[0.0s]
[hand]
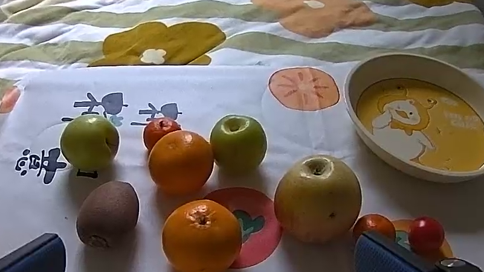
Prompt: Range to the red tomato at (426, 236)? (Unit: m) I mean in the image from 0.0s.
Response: 0.34

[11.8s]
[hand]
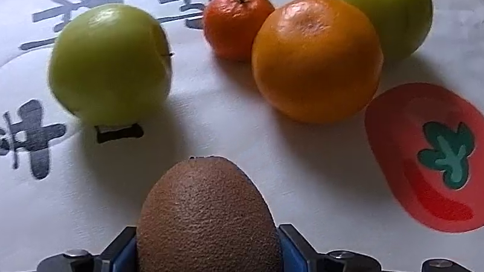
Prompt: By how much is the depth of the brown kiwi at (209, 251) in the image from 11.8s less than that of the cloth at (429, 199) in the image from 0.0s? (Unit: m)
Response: 0.27

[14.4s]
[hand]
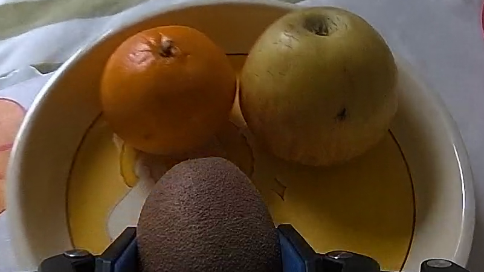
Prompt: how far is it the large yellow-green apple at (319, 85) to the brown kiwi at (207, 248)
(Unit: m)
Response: 0.08

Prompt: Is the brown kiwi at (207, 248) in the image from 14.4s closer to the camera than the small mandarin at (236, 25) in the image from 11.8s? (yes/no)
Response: yes

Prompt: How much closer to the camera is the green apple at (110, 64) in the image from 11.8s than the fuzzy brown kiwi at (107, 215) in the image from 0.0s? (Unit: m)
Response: 0.17

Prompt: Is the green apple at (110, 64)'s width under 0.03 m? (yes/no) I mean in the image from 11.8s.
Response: no

